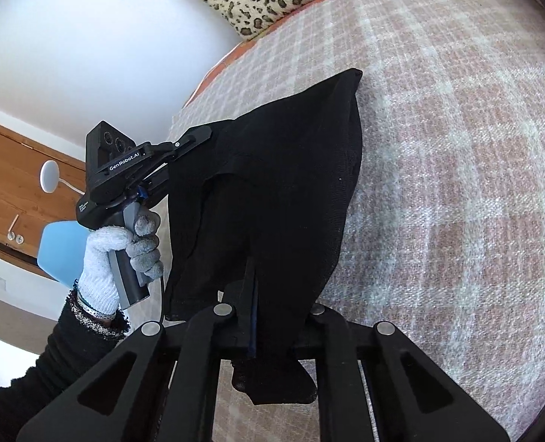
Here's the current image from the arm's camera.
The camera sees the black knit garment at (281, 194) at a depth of 0.140 metres.
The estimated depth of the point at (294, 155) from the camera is 0.141 metres.
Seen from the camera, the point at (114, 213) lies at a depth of 0.210 metres.
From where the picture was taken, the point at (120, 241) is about 0.204 metres away.
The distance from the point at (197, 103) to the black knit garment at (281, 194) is 0.424 metres.
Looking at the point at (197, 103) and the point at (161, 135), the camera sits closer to the point at (197, 103).
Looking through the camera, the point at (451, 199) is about 0.085 metres away.
